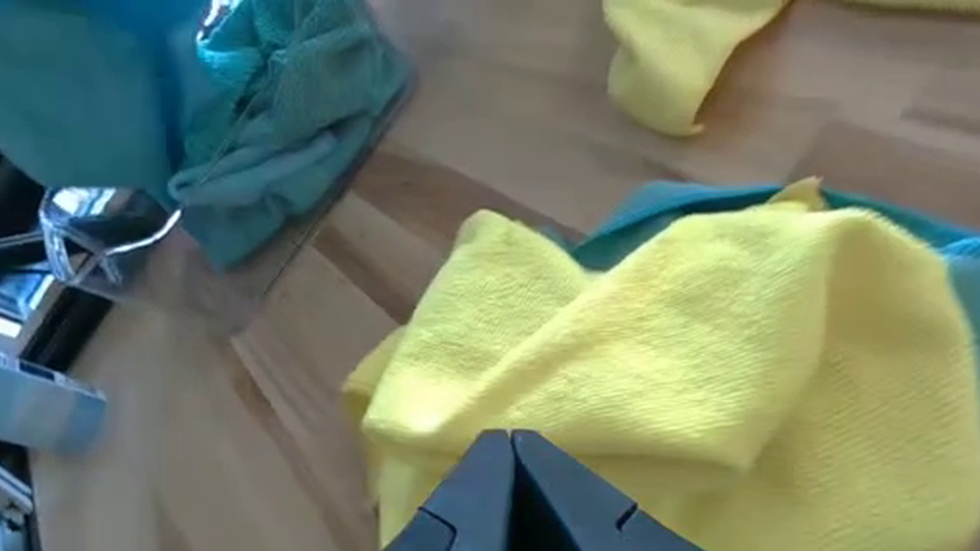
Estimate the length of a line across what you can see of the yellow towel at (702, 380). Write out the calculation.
Real size ~ 22.2 cm
Opposite edges: (350, 380), (977, 380)
Size in pixels = 977 - 350 = 627 px
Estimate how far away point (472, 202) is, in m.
0.339
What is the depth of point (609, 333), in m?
0.184
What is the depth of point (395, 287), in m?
0.349
